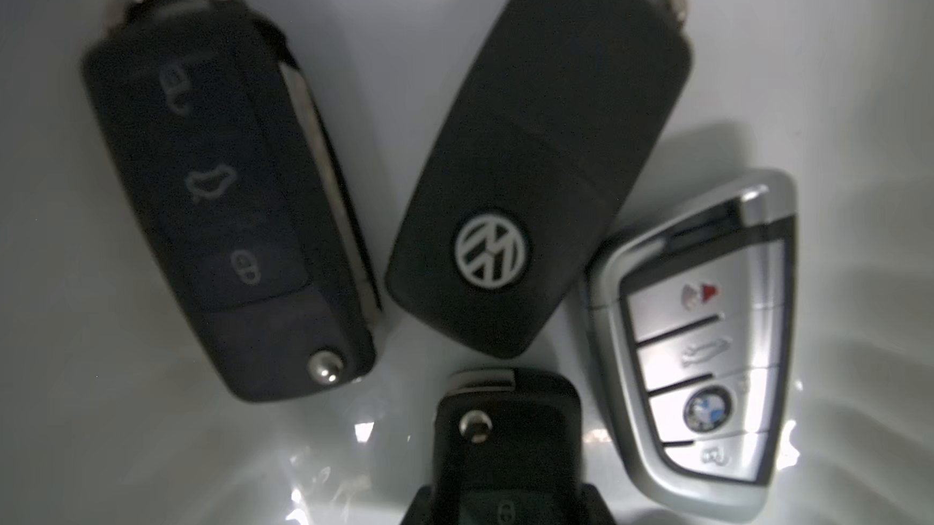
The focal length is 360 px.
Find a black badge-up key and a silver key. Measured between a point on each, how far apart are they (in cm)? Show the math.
Black badge-up key: pixel (531, 180), depth ≈ 6.1 cm
Silver key: pixel (697, 348), depth ≈ 7.3 cm
Offset in the image plane ≈ 4.4 cm
Depth offset = 7.3 - 6.1 = 1.2 cm
Distance = √(offset in the image plane² + depth offset²) = √(4.4² + 1.2²) = 4.6 cm
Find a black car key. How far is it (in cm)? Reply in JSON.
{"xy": [504, 437], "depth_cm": 7.5}
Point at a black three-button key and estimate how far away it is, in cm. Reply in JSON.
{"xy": [230, 192], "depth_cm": 6.0}
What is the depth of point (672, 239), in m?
0.066
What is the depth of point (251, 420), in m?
0.092
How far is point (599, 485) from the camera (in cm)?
9.6
